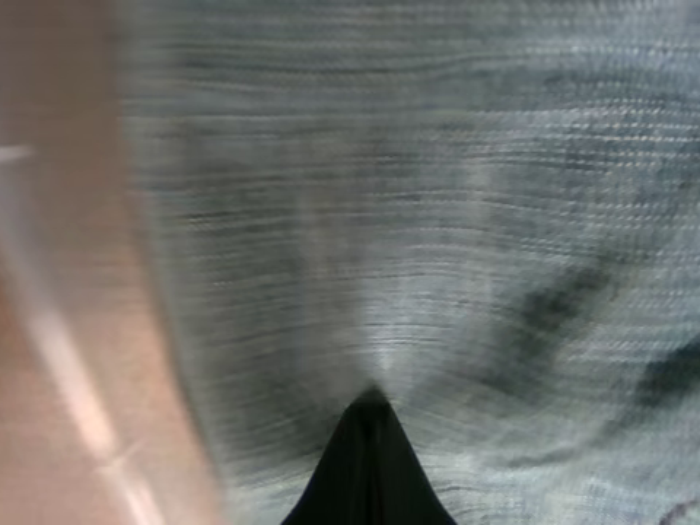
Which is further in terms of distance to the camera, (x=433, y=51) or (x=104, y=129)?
(x=104, y=129)

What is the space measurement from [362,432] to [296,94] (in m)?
0.144

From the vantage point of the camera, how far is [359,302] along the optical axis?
221mm

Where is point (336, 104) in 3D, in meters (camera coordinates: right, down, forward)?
(-0.005, -0.062, 0.185)

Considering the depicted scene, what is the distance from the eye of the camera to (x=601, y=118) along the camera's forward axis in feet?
0.563

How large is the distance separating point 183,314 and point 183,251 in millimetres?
35

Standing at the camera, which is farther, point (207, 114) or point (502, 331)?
point (502, 331)

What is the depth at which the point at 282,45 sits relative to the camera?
180 mm

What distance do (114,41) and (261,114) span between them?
6.6cm

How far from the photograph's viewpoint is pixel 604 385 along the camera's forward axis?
222mm

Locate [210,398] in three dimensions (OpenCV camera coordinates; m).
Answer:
(-0.076, 0.075, 0.264)

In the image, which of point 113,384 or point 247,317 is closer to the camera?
point 247,317

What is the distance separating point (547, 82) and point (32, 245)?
0.250 meters

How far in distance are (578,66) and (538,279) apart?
88 millimetres

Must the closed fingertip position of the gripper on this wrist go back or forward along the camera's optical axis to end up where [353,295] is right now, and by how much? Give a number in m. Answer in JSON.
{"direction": "forward", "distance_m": 0.125}

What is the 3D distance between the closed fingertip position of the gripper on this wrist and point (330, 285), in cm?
12.7

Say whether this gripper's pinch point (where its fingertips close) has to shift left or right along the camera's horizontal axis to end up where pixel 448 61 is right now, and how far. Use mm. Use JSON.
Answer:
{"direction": "right", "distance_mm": 32}

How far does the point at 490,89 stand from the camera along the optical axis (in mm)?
173

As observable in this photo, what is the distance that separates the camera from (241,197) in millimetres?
209

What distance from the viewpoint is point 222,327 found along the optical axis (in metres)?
0.241

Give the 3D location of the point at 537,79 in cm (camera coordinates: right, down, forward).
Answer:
(6.8, -6.7, 16.8)

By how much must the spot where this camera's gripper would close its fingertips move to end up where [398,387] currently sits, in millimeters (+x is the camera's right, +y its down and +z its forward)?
(20, 28, 138)

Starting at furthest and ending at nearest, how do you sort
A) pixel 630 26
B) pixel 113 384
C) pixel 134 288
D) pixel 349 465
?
pixel 113 384 > pixel 134 288 > pixel 630 26 > pixel 349 465

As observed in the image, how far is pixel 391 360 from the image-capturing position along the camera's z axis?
229mm

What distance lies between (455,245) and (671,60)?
3.98 inches

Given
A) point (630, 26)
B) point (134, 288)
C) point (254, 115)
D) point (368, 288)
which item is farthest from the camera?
point (134, 288)

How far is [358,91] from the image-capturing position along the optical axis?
0.596 feet
